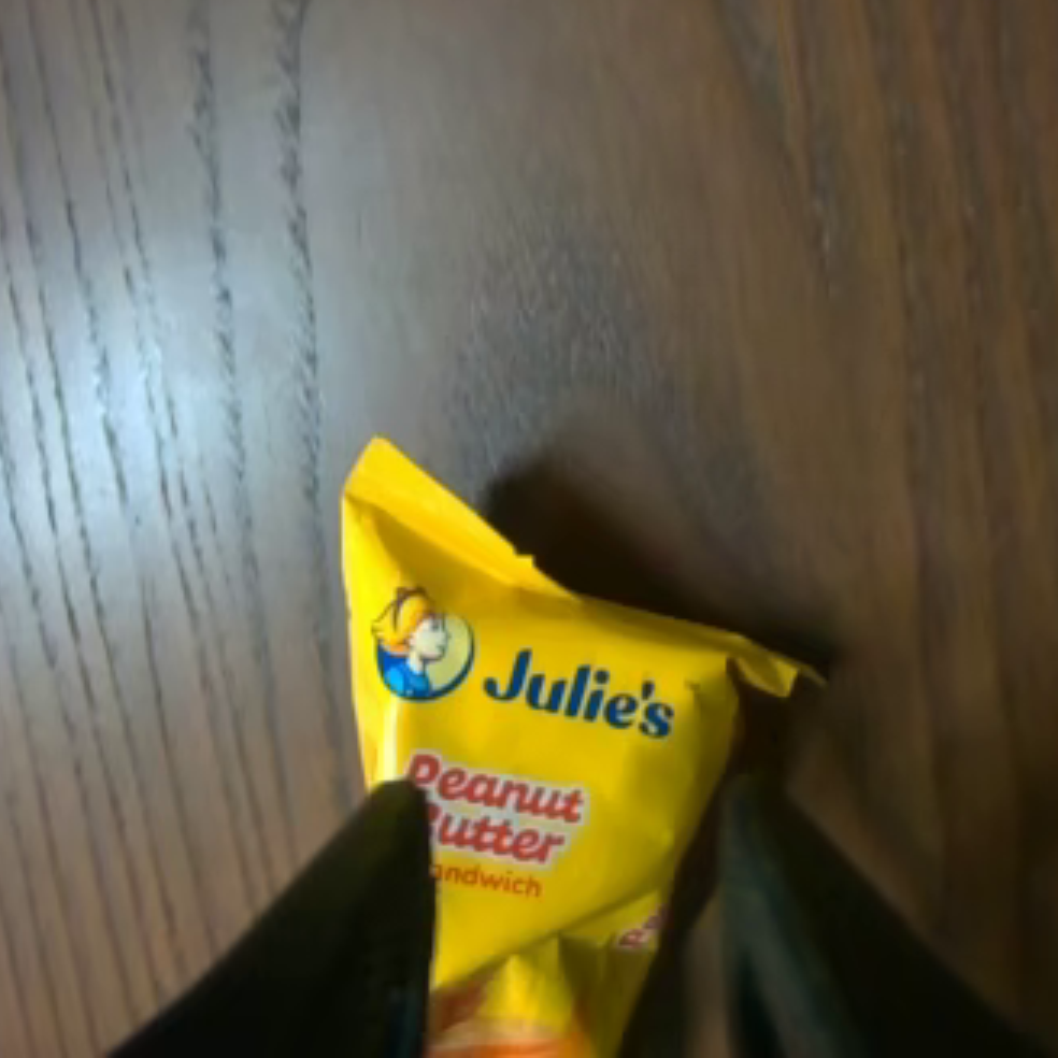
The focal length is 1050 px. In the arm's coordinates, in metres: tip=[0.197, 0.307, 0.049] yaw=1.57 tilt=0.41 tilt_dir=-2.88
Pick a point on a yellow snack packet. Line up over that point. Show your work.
Yellow snack packet: at (546, 701)
Spot straight below the gripper: (585, 771)
Gap right in the image: about -0.005 m
Gap up in the image: about 0.008 m
Image right, in the arm's axes = (cos(yaw), sin(yaw)) = (cos(1.57), sin(1.57)) = (0.001, 1.000)
Image up, in the arm's axes = (-sin(yaw), cos(yaw)) = (-1.000, 0.001)
Move = gap right * image right + gap up * image up = -0.005 * (0.001, 1.000) + 0.008 * (-1.000, 0.001) = (-0.008, -0.005) m
Goal = tip + move = (0.197, 0.307) + (-0.008, -0.005) = (0.189, 0.302) m
Length of the move = sqrt((-0.008)^2 + (-0.005)^2) = 0.009 m
Lined up to begin with (within 0.02 m)? 0.009 < 0.02, so yes
